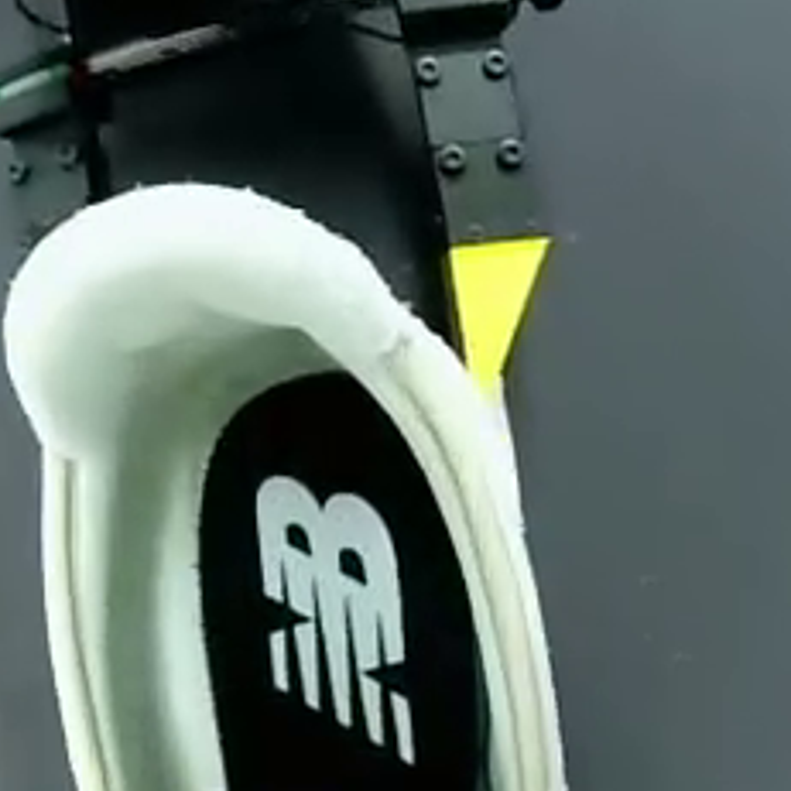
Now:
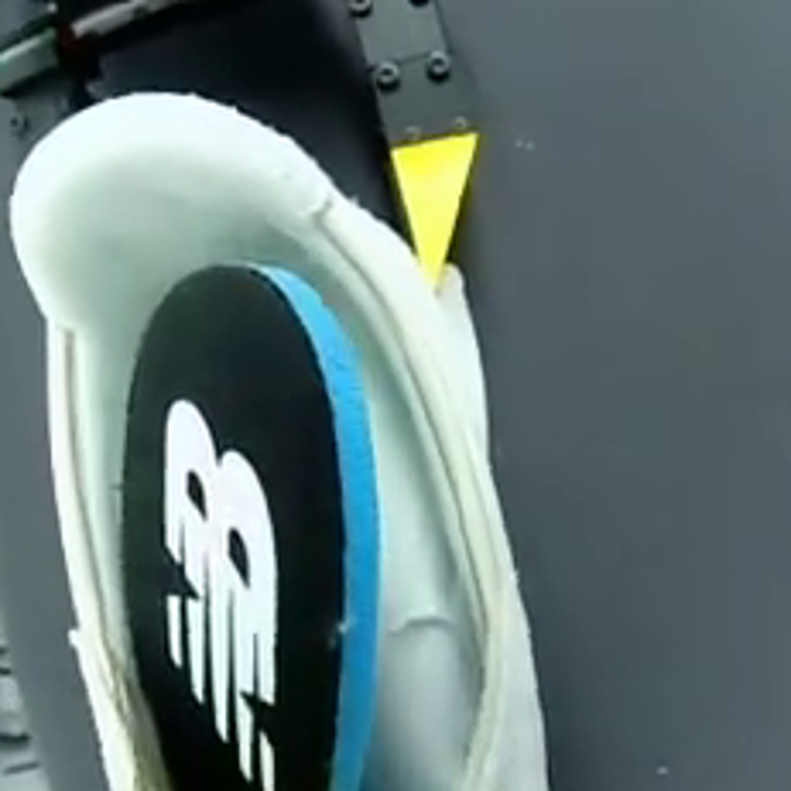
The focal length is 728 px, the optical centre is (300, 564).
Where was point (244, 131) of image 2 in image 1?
[305, 243]
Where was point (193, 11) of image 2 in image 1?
[230, 55]
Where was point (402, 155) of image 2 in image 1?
[462, 255]
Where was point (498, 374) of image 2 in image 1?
[532, 477]
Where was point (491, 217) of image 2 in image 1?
[541, 312]
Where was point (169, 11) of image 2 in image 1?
[203, 54]
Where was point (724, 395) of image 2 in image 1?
[763, 518]
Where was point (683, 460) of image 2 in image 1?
[715, 586]
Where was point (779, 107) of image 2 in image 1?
out of view
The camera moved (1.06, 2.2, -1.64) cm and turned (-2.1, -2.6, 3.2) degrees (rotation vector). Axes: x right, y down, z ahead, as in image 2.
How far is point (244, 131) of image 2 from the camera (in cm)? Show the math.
In image 1: (305, 243)
Lens distortion: too large to triangulate
Depth: about 9.4 cm
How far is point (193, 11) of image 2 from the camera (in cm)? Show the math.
In image 1: (230, 55)
Lens distortion: too large to triangulate
Depth: about 15.2 cm
